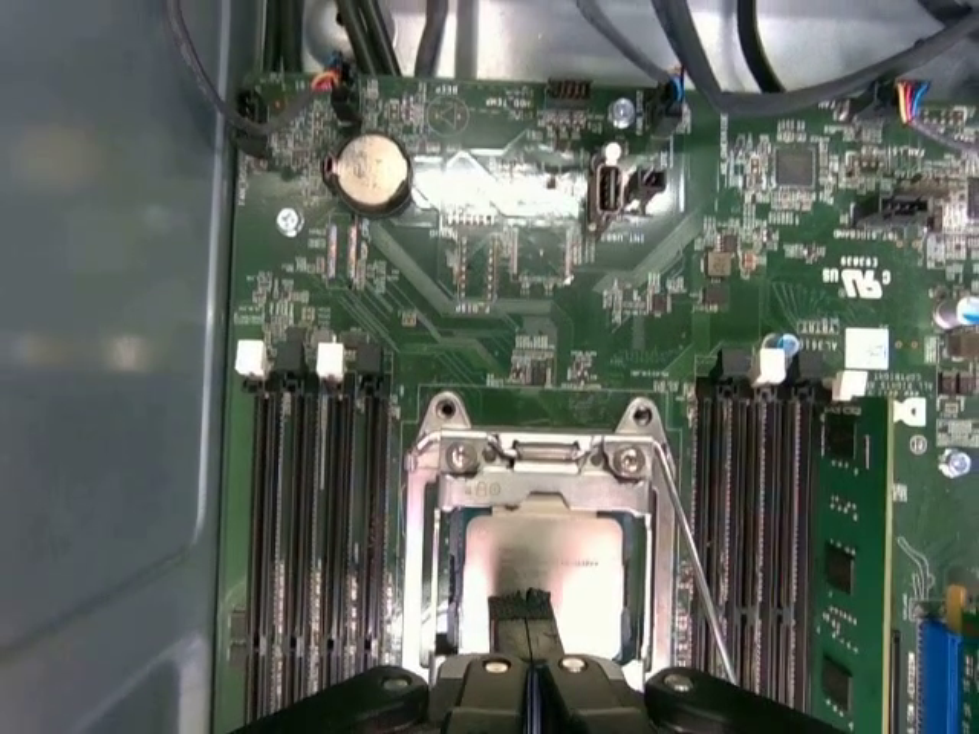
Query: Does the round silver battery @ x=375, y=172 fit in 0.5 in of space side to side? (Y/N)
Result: N
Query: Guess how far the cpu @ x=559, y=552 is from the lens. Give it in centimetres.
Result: ~16.4 cm
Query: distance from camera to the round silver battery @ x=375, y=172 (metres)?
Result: ~0.168 m
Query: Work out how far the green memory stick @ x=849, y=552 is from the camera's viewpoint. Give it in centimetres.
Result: ~15.3 cm
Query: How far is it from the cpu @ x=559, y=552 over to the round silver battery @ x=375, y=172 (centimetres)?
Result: ~11.6 cm
